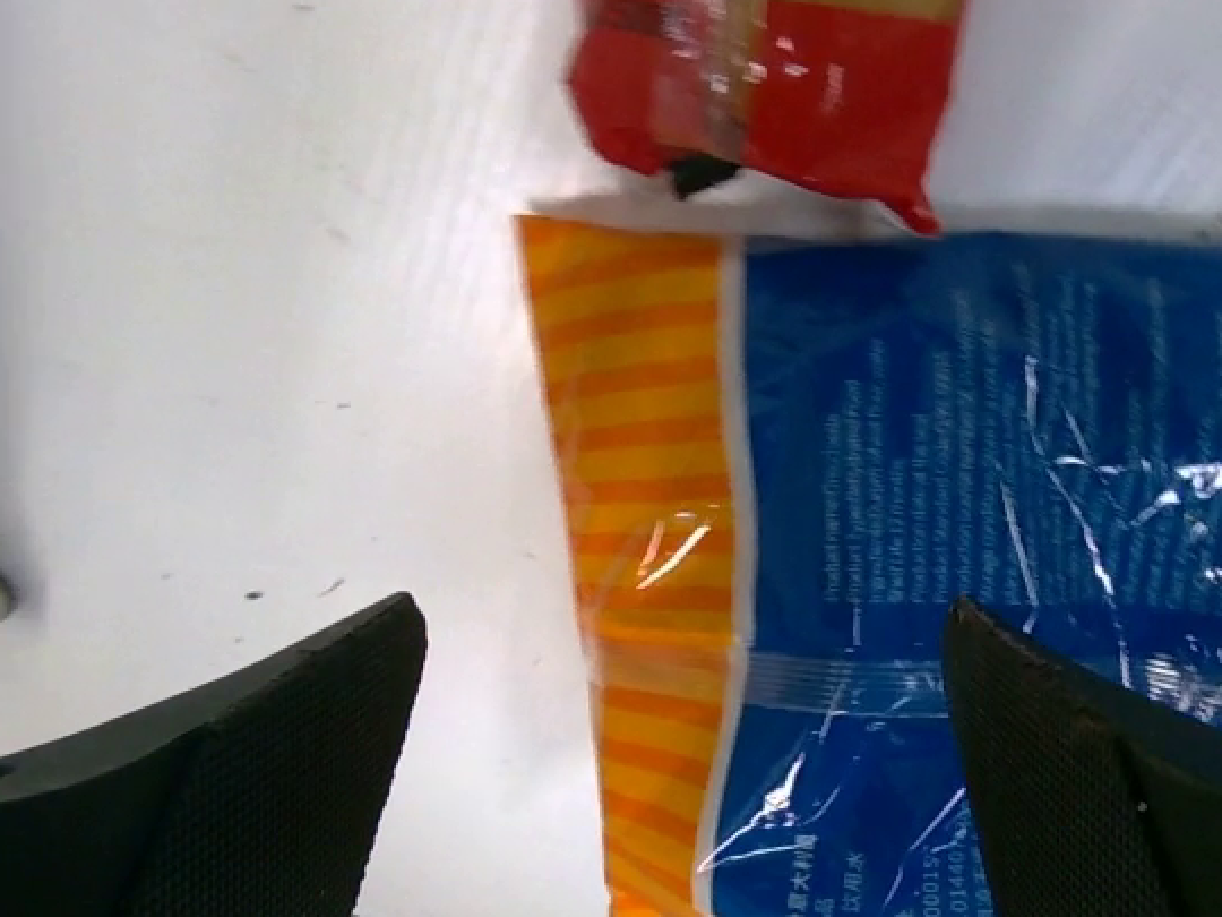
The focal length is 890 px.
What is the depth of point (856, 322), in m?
0.184
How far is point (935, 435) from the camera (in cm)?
18.1
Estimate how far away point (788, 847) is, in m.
0.184
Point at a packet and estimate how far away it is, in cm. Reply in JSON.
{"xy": [795, 69], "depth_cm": 16.2}
